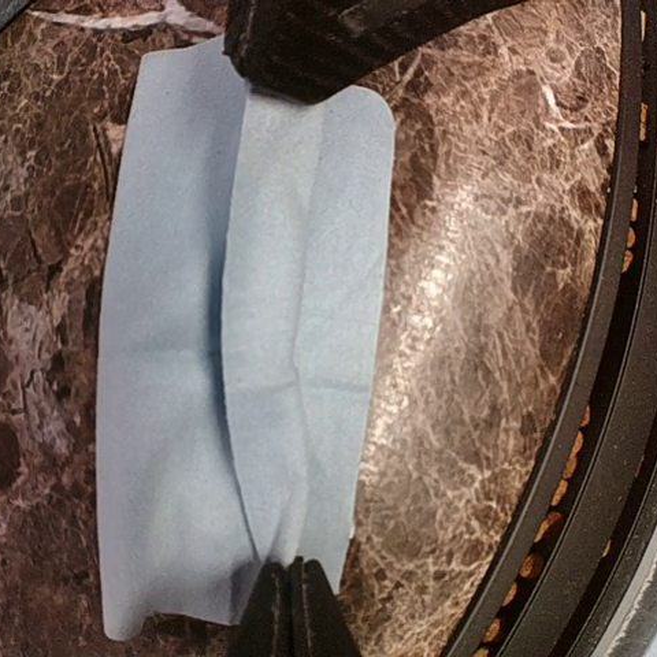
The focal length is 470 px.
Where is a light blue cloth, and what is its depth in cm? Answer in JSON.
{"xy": [203, 500], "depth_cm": 9.8}
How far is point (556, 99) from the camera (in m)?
0.112
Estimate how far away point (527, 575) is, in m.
0.109
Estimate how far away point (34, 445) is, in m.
0.100
